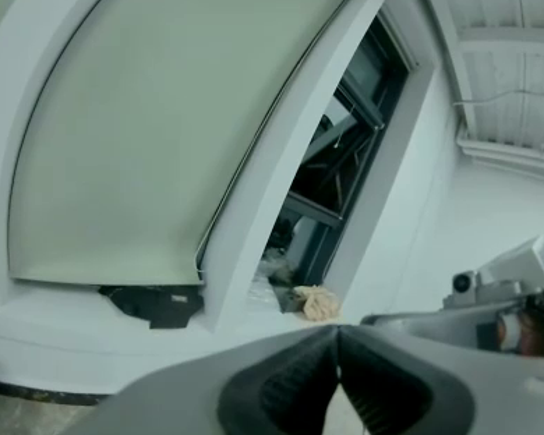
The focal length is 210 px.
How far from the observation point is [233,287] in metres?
0.785

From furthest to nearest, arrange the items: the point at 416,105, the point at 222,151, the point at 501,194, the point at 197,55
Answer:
1. the point at 501,194
2. the point at 416,105
3. the point at 222,151
4. the point at 197,55

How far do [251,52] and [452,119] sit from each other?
6.553ft

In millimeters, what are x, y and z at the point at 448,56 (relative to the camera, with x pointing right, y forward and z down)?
(1325, 1065, -1369)

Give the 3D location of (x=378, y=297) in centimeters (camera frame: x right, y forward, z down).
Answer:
(85.8, 150.6, 67.6)

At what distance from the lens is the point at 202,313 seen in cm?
88.0

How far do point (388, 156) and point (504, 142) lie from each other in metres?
1.931

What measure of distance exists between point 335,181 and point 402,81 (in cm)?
98.8

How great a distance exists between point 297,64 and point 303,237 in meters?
1.166

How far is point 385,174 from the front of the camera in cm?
120.9

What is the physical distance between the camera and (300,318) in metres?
1.124

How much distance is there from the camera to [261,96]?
0.799 meters

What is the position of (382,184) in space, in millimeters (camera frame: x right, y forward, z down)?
(701, 1208, -220)

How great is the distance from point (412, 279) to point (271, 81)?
2.256m

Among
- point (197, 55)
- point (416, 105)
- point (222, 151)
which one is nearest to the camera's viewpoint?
point (197, 55)

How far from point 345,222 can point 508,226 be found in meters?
1.913

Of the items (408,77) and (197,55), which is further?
(408,77)

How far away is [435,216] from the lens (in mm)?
1808

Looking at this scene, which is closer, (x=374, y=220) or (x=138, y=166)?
(x=138, y=166)

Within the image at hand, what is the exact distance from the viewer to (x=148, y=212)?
740 mm

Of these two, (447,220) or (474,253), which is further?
(447,220)

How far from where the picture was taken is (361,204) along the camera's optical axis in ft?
4.244

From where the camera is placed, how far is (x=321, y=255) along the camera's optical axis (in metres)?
1.435
